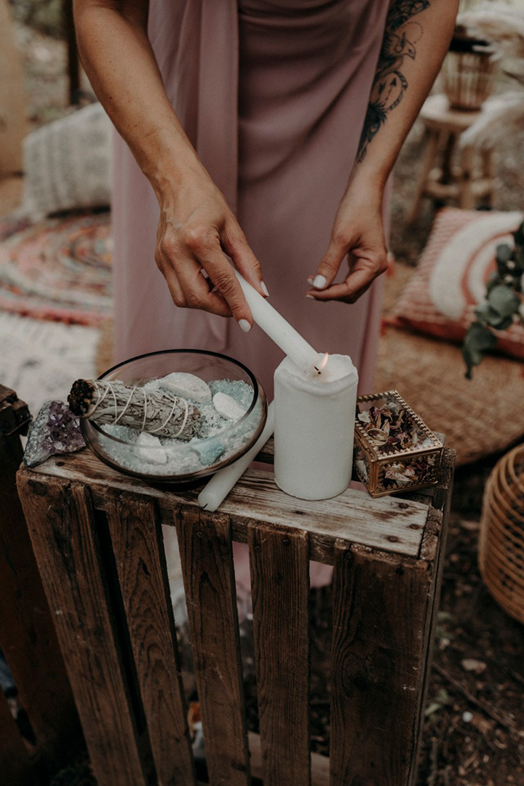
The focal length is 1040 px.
distance from the white taper candle at <234, 469> to the point at <346, 227> (inches): 12.0
depth reading for the gold framed glass box at <394, 445> (inches): 40.4
range to the lit white pillar candle at <315, 426> (inches): 38.5
